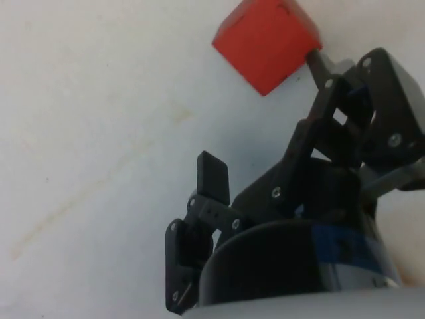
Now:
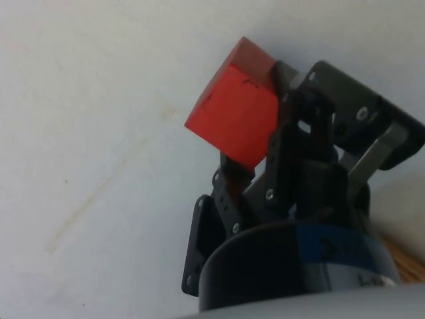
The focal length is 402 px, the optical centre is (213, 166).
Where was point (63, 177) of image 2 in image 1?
[44, 175]
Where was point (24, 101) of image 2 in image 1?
[12, 87]
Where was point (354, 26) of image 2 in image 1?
[394, 49]
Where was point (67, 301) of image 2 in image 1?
[25, 311]
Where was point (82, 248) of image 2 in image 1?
[52, 254]
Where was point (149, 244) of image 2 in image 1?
[132, 255]
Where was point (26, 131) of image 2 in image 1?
[9, 121]
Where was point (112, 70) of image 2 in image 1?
[125, 63]
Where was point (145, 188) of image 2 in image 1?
[139, 194]
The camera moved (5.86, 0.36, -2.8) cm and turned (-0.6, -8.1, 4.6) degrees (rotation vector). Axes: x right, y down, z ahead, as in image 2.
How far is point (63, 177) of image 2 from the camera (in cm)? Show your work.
Same point in image 1: (44, 175)
Lens distortion: small
Corrected for the turn = (44, 175) rotated by (0.6, 8.1, -4.6) degrees = (109, 181)
Disparity in x = 109 − 63 = 46 px
Pixels from centre = 109 − 213 = -104 px
Depth = (focal length × move right − pixels from centre × move ahead) / disparity = (402 × 5.86 − (-104) × (-2.8)) / 46 = (2355.72 − 291.2) / 46 = 2064.52 / 46 = 44.9 cm
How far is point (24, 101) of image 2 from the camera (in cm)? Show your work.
Same point in image 1: (12, 87)
Lens distortion: small
Corrected for the turn = (12, 87) rotated by (0.6, 8.1, -4.6) degrees = (73, 101)
Disparity in x = 73 − 24 = 49 px
Pixels from centre = 73 − 213 = -140 px
Depth = (focal length × move right − pixels from centre × move ahead) / disparity = (402 × 5.86 − (-140) × (-2.8)) / 49 = (2355.72 − 392) / 49 = 1963.72 / 49 = 40.1 cm
